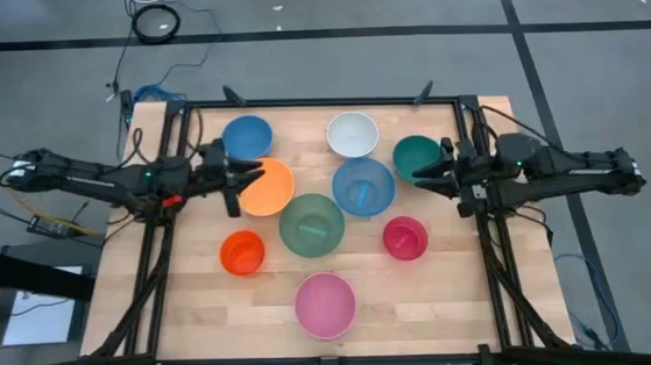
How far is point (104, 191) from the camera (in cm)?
85.4
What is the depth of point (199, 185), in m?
0.78
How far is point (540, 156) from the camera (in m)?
0.74
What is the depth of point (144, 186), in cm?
75.9
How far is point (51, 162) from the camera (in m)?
0.73
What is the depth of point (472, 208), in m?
0.71
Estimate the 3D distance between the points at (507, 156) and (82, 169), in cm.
82.4
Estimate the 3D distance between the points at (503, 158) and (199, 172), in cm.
60.8
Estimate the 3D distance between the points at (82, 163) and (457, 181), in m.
0.76
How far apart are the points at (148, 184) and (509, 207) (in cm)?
83.4
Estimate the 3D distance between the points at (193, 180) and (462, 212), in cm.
54.9
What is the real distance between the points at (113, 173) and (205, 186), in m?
0.18
